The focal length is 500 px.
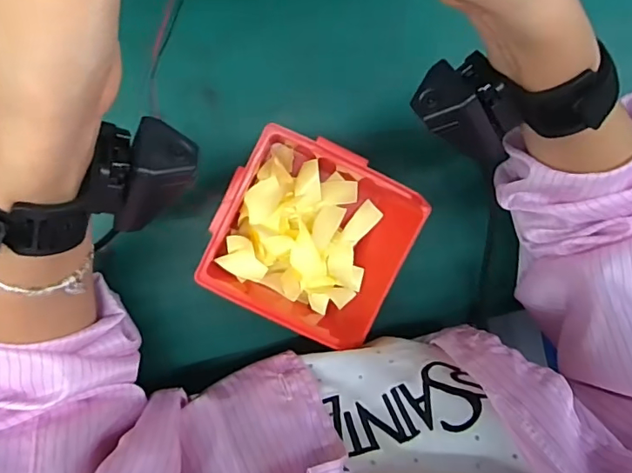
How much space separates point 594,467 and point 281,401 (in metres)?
0.165

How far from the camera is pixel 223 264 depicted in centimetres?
37.5

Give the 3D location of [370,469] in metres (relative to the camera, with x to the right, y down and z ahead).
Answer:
(0.029, 0.124, 0.268)

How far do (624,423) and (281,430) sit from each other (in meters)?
0.179

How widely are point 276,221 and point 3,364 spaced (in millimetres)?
191

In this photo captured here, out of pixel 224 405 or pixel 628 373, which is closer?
pixel 628 373

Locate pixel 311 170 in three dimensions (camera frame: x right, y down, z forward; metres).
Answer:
(-0.004, -0.050, 0.381)

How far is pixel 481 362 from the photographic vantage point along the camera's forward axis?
291 millimetres

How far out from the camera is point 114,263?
406 millimetres

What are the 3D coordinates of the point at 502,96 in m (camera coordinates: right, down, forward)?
(0.099, -0.074, 0.267)

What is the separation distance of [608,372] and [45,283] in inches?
11.92

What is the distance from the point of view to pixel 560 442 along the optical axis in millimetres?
228

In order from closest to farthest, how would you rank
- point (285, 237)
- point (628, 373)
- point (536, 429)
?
1. point (536, 429)
2. point (628, 373)
3. point (285, 237)

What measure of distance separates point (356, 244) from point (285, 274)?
6.4 cm

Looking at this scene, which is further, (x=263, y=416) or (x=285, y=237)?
(x=285, y=237)

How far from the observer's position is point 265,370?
13.37 inches

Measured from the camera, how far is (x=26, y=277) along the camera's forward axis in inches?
10.13

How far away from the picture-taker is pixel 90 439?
0.278 metres

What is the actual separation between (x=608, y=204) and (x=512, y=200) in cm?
6.1

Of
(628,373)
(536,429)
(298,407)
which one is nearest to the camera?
(536,429)

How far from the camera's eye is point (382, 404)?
0.305 meters

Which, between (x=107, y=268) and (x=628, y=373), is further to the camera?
(x=107, y=268)

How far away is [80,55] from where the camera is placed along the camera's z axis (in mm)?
162
